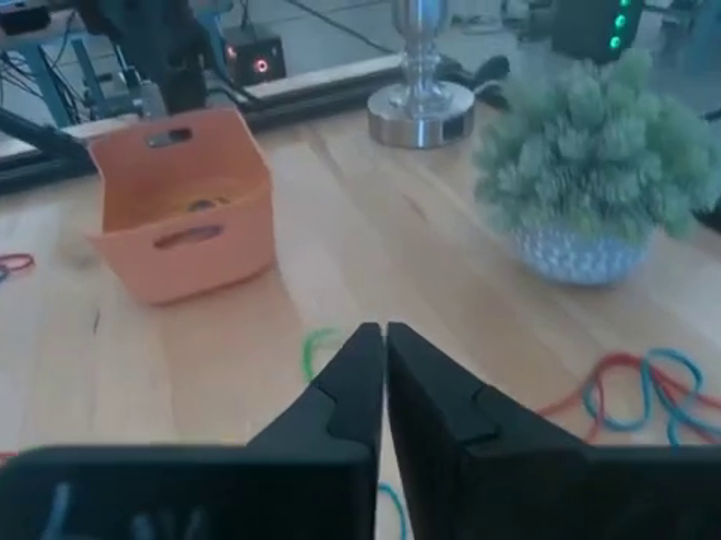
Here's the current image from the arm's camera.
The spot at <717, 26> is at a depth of 334 cm.
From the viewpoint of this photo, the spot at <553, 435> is 6 cm away.
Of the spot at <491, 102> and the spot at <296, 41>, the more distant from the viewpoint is the spot at <296, 41>.
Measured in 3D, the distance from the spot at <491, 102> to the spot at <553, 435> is 63 cm.
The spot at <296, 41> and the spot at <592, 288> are 367 cm apart.
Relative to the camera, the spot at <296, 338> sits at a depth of 34 cm.
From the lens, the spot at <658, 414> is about 28 cm away.
